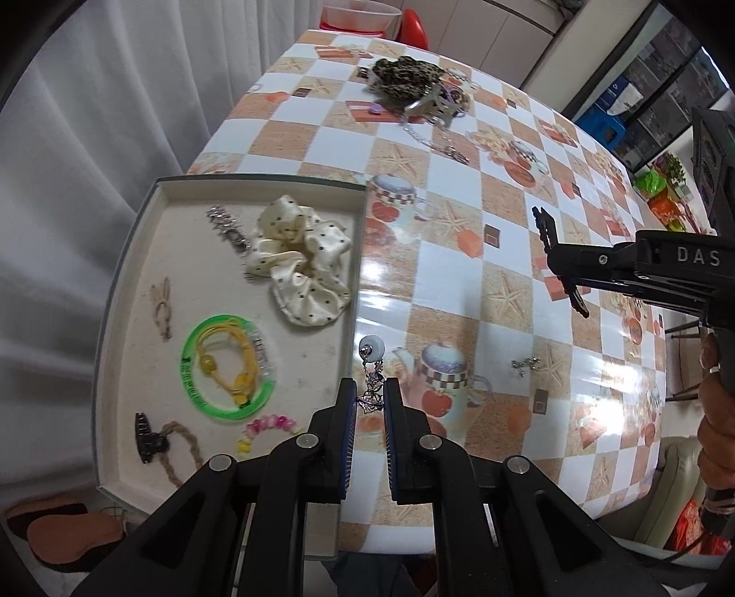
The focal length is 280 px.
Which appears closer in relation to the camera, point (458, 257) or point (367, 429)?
point (367, 429)

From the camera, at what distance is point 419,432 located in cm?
8.7

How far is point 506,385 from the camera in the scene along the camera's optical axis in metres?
0.23

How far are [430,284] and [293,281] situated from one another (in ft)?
0.39

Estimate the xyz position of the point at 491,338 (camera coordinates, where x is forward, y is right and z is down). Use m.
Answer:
(0.243, 0.111, 0.023)

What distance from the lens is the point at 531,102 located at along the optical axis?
38.6cm

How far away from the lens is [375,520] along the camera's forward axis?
0.18 m

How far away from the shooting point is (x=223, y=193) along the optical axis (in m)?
0.22

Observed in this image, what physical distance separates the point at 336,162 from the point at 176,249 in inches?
7.16

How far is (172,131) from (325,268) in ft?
1.73

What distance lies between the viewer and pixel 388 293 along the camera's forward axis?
237 mm

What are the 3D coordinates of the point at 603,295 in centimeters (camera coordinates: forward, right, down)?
(29.2, 32.1, -2.4)

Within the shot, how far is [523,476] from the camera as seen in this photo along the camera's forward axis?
0.06m

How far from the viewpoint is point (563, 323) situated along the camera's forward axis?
0.867 feet

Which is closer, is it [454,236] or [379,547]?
[379,547]

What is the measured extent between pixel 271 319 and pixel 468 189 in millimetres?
248

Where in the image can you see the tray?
(115, 322)

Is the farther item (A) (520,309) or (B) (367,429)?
(A) (520,309)

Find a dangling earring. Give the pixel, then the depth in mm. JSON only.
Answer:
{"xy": [371, 368], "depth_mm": 142}
